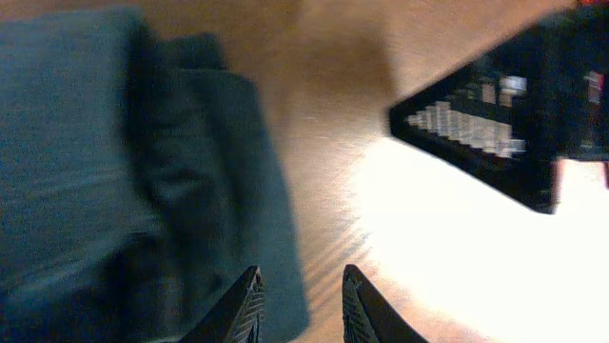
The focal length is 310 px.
The difference in camera distance, the point at x=302, y=252 minus the point at x=181, y=67, is four centimetres.
The photo places the point at x=534, y=89 at a depth of ten centimetres.
The estimated depth of the point at x=447, y=110 from the camera is thirteen centimetres.
The distance from the camera to the point at x=349, y=232 is twenty-five centimetres.
